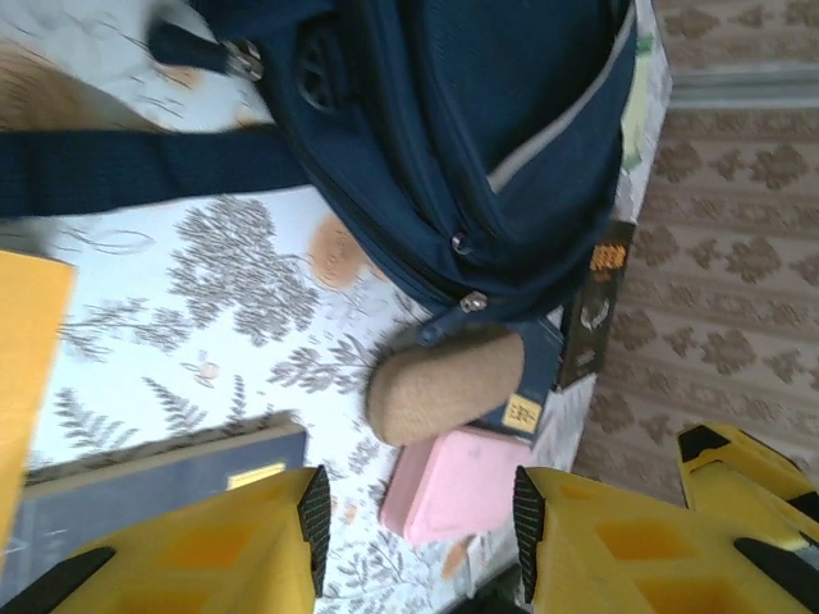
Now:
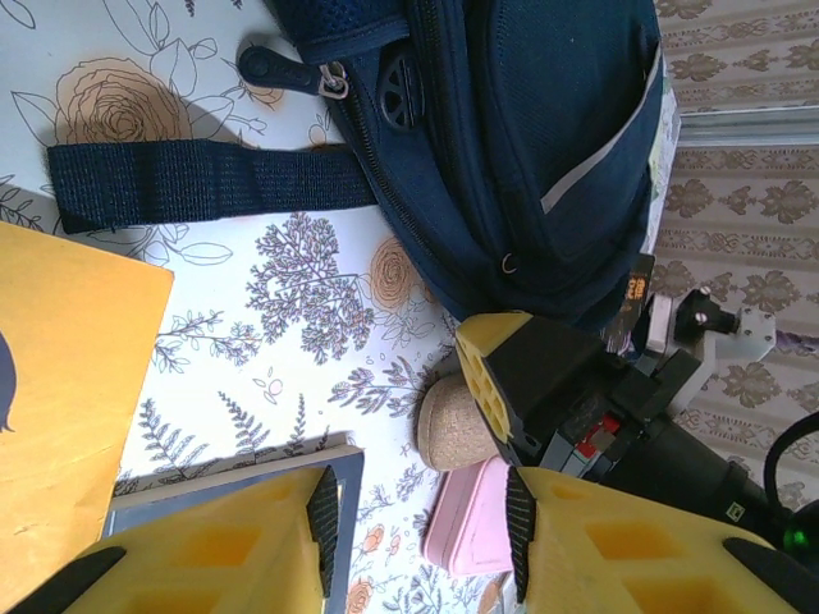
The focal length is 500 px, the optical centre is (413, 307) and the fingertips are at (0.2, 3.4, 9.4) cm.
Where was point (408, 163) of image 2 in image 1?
[337, 144]
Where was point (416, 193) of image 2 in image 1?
[346, 175]
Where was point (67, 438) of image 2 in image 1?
out of view
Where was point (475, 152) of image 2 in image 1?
[411, 131]
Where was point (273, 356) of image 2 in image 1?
[204, 340]
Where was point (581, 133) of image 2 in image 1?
[539, 103]
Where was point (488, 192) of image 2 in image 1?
[432, 170]
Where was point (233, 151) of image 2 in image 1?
[141, 137]
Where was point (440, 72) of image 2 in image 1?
[366, 47]
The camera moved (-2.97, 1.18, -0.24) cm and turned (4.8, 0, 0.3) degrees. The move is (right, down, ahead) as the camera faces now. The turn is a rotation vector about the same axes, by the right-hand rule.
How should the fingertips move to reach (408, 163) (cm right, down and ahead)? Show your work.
Match in image 1: (337, 144)
Lens distortion: small
Corrected for the turn = (337, 144) rotated by (-4.8, 0, -0.3) degrees = (338, 190)
Parallax in x = 338 - 408 = -70 px
Pixels from centre = 338 - 413 = -75 px
Depth = (focal length × move right - pixels from centre × move ahead) / parallax = (500 × (-2.97) - (-75) × (-0.24)) / (-70) = (-1485 - 18) / (-70) = -1503 / (-70) = 21.5 cm
Right of the camera = (x - centre x) × depth / focal length = (408 - 413) × 21.5 / 500 = -0.2 cm
Down from the camera = (y - centre y) × depth / focal length = (163 - 307) × 21.5 / 500 = -6.2 cm
From the fingertips = (right, down, depth) - fingertips = (-0.2, -6.2, 21.5) - (0.2, 3.4, 9.4) = (-0.4, -9.6, 12.1) cm
Would the fingertips close on that exact spot? no
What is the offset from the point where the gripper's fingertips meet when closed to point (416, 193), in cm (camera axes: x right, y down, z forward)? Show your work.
Match in image 1: (346, 175)
Lens distortion: small
Corrected for the turn = (346, 175) rotated by (-4.8, 0, -0.3) degrees = (347, 219)
Parallax in x = 347 - 416 = -69 px
Pixels from centre = 347 - 413 = -66 px
Depth = (focal length × move right - pixels from centre × move ahead) / parallax = (500 × (-2.97) - (-66) × (-0.24)) / (-69) = (-1485 - 15.84) / (-69) = -1500.84 / (-69) = 21.8 cm
Right of the camera = (x - centre x) × depth / focal length = (416 - 413) × 21.8 / 500 = 0.1 cm
Down from the camera = (y - centre y) × depth / focal length = (193 - 307) × 21.8 / 500 = -5.0 cm
From the fingertips = (right, down, depth) - fingertips = (0.1, -5.0, 21.8) - (0.2, 3.4, 9.4) = (-0.1, -8.4, 12.4) cm
Would the fingertips close on that exact spot? no
